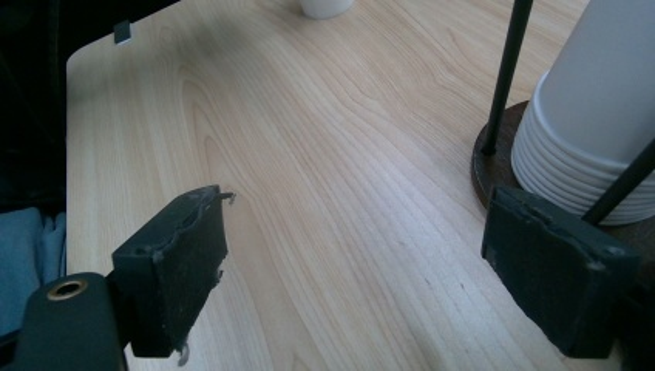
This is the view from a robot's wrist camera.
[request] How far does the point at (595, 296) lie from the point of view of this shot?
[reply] 0.061 m.
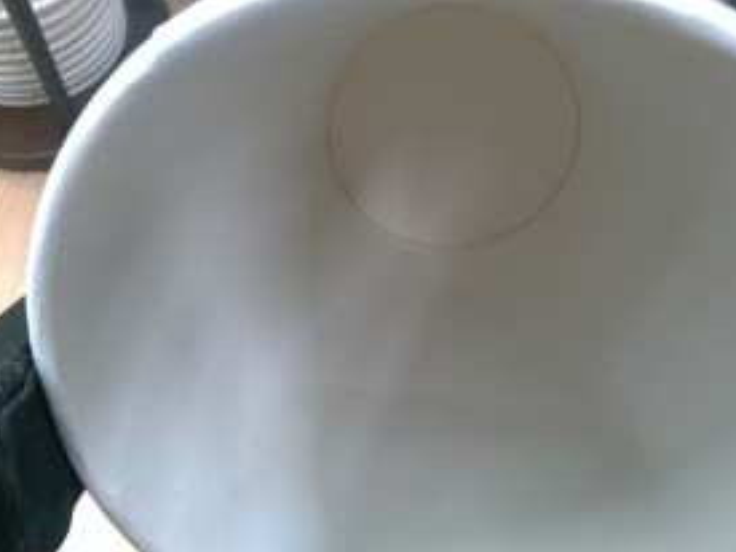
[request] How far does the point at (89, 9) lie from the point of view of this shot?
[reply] 0.191 m.
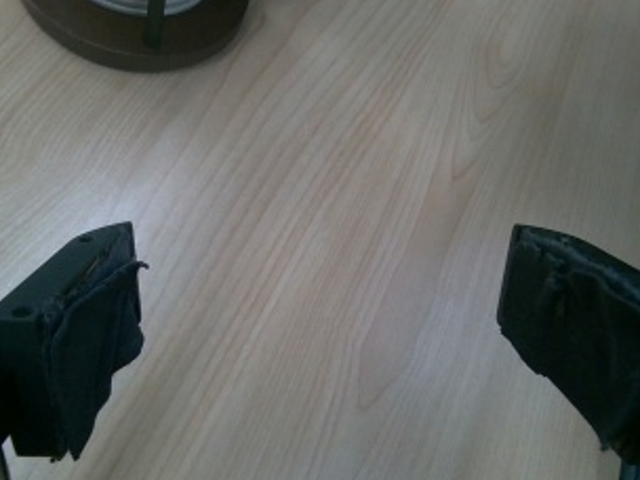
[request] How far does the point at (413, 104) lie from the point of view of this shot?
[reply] 0.253 m.
